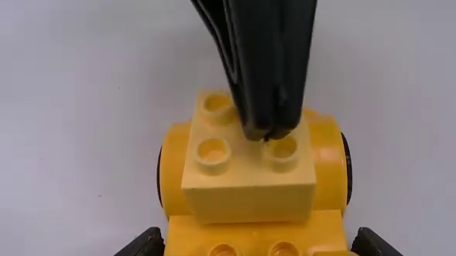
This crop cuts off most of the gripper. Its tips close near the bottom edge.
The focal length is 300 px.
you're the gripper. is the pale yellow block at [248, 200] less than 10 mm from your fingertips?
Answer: no
